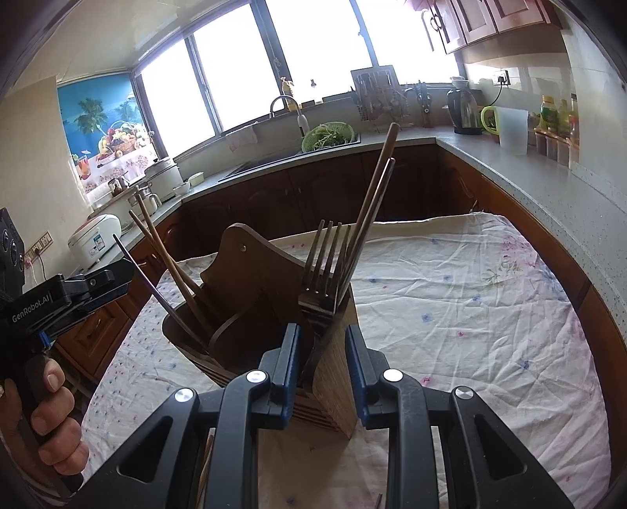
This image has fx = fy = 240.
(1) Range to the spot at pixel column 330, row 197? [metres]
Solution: Roughly 1.148 m
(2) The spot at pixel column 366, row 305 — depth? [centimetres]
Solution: Roughly 31.2 cm
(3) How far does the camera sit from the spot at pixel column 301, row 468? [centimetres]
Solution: Roughly 16.7 cm
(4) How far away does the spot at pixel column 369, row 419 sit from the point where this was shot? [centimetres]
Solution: Roughly 6.6 cm
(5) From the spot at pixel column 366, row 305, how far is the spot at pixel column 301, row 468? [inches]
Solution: Roughly 8.4 in
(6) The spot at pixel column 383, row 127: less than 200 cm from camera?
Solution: Yes
